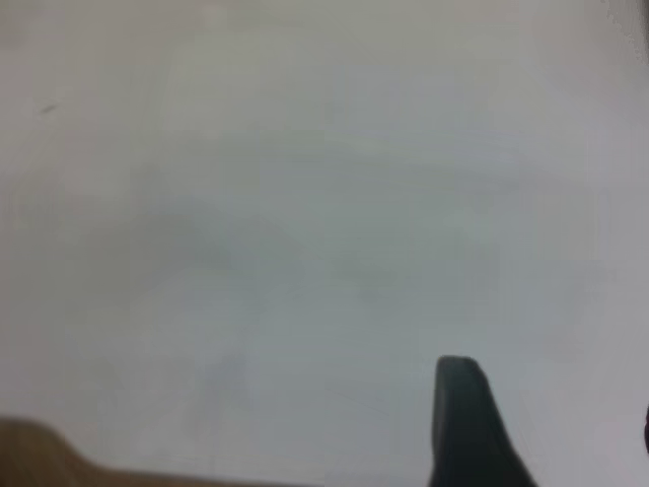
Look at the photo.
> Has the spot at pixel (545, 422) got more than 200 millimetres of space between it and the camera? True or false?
true
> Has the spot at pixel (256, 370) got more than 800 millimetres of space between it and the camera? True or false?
false
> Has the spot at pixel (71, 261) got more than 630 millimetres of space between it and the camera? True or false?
false
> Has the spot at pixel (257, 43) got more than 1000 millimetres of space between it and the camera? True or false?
false
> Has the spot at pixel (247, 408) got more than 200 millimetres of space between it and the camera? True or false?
true
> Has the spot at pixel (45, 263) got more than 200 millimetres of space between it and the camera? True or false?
true
